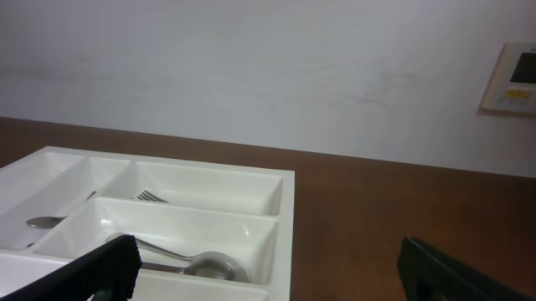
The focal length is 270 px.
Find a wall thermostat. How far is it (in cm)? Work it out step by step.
Location: (511, 92)
Endpoints: (509, 43), (509, 111)
Apparent span = 111 − 43 = 68 px
Actual span ≈ 13.0 cm
Distance = focal length × actual span / apparent span = 270 × 13.0 / 68 = 51.6 cm
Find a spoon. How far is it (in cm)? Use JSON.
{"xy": [213, 264], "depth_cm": 31.0}
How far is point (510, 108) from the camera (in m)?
0.530
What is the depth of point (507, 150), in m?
0.572
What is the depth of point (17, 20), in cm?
61.8
